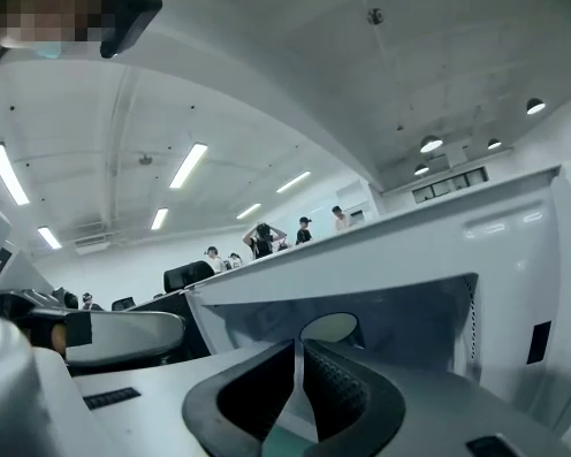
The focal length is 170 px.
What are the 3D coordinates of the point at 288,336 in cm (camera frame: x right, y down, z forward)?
(0.2, 22.7, 32.5)

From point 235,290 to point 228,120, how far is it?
3426mm

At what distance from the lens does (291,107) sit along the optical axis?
4.517ft

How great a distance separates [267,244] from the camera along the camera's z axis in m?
2.312

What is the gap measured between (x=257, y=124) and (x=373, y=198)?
332.5 centimetres

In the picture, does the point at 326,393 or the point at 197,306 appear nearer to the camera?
the point at 326,393

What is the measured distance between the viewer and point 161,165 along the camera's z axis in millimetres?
3117

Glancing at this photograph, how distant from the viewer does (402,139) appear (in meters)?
3.643

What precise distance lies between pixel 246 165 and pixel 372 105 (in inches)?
115.41

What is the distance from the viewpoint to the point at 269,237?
7.635 feet

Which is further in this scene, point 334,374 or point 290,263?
point 290,263

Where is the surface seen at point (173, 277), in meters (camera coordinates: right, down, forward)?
(-0.716, 0.293, 0.988)

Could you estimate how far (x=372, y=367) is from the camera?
5.6 cm

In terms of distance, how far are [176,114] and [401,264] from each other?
3.367 m

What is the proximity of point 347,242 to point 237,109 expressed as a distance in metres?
3.384

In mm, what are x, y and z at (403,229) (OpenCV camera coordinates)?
(45, -1, 58)

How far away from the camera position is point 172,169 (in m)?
3.368

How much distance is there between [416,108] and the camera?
269.3 cm

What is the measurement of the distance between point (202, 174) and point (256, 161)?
127.7 centimetres

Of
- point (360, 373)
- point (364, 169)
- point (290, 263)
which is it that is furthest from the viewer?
point (364, 169)

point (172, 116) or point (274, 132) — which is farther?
point (274, 132)

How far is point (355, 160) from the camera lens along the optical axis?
2789mm

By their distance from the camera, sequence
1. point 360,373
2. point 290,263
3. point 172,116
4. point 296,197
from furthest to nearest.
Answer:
point 296,197, point 172,116, point 290,263, point 360,373
